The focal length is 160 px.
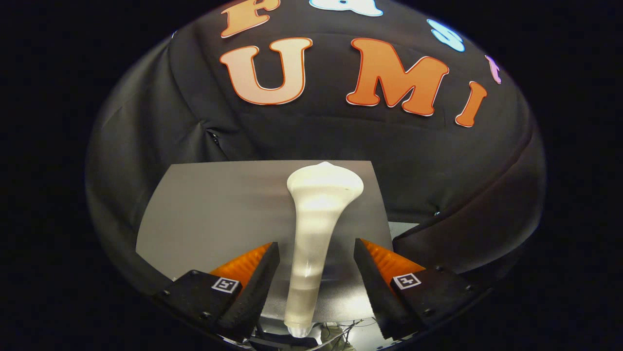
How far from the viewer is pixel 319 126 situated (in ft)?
1.991

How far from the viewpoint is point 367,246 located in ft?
0.403

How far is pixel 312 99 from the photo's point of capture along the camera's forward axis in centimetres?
51.8

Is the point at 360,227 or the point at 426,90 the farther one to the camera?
the point at 426,90

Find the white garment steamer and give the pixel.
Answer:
[316,229]

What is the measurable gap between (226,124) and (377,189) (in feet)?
2.730

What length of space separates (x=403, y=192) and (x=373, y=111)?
21.04 inches

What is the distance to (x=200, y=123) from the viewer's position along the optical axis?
63.1 cm

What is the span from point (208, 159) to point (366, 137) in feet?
2.880

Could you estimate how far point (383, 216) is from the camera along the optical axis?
214 millimetres

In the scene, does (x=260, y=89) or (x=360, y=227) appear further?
(x=260, y=89)

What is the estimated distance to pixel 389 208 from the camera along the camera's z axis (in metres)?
0.910

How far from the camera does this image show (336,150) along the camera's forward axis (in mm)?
680

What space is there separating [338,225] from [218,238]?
167mm

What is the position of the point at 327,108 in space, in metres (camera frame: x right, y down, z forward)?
(0.044, -0.296, 0.535)

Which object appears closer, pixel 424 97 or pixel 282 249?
pixel 282 249

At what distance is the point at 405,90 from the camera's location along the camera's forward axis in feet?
1.251

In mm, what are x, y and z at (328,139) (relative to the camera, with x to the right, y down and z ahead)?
(54, -184, 645)
